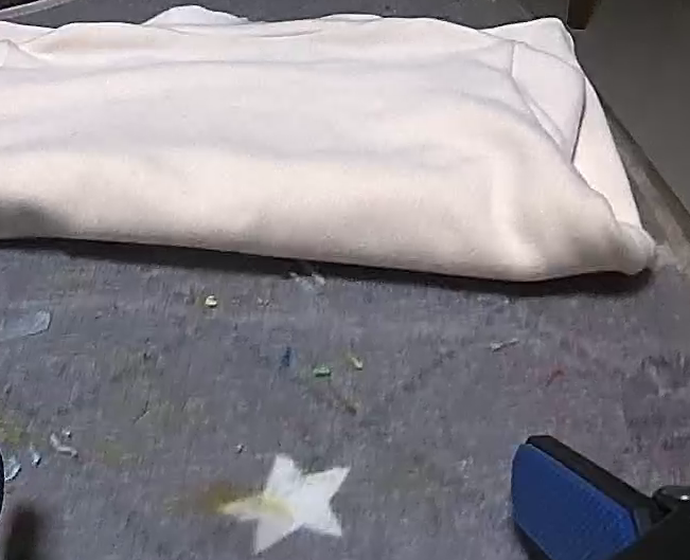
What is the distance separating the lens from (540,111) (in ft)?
0.823

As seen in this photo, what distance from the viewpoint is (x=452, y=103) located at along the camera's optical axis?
0.248m

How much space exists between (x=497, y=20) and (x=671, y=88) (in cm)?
175.1

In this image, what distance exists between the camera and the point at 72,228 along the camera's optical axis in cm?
22.0

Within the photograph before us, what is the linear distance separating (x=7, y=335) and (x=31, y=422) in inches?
1.39

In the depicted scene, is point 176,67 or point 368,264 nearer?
point 368,264

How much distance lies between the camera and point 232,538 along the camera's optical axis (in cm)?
15.5

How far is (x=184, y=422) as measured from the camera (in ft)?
0.591

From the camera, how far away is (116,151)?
226 mm

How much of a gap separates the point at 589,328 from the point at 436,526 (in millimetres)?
76

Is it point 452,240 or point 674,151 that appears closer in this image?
point 452,240

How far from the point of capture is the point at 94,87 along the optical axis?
0.277 m

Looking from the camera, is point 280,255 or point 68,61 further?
point 68,61

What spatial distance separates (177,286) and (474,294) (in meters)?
0.083

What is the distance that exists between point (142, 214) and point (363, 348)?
7.3 cm

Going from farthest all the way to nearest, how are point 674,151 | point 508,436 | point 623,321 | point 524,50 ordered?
point 674,151 > point 524,50 > point 623,321 > point 508,436

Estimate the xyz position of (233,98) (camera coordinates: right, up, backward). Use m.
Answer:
(-0.038, 0.063, -0.266)

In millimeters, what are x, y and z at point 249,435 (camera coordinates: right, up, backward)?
(-21, -36, -177)

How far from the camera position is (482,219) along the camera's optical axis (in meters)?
0.212

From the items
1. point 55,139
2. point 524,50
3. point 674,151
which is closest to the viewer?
point 55,139

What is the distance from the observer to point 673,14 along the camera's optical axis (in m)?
2.359

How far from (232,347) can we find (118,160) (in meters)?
0.068

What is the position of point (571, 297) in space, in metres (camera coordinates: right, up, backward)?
(0.064, -0.005, -0.215)
